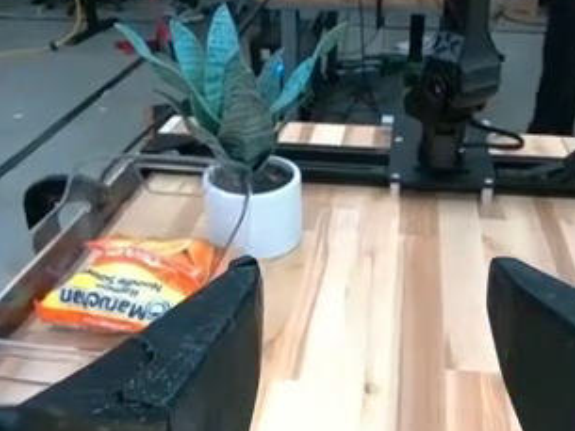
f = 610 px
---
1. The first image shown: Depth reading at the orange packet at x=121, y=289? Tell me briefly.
Depth: 51.5 centimeters.
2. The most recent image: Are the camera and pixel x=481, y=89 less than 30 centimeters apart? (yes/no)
no
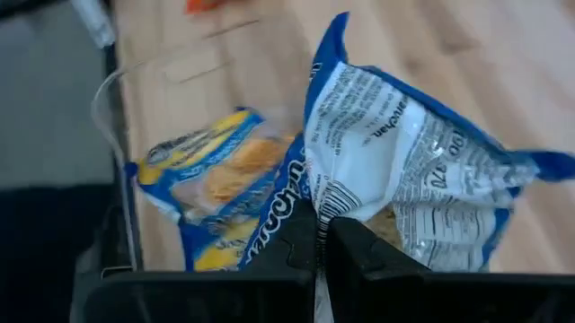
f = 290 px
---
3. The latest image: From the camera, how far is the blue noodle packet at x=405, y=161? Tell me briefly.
Looks like 10.9 centimeters.
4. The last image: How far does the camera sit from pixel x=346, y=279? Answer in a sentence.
It's roughly 6.9 centimeters from the lens.
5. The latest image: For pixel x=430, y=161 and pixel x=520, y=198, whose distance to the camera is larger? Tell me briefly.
pixel x=520, y=198
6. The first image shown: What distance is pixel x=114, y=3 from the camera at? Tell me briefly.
469.5 centimeters or so.
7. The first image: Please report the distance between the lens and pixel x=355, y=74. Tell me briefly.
About 313.0 centimeters from the camera.
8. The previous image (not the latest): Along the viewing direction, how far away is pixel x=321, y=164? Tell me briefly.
Looks like 77.2 centimeters.
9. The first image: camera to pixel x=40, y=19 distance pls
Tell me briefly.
Maybe 483.6 centimeters.
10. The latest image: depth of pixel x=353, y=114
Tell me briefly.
About 10.8 centimeters from the camera.
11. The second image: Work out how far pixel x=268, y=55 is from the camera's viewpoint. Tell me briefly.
Close to 33.6 centimeters.
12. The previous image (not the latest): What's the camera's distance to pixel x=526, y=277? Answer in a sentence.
It's 9.4 centimeters away.
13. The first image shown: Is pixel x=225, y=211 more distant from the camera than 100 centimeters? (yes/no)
no
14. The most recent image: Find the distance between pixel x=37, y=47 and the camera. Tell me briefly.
40.3 centimeters.
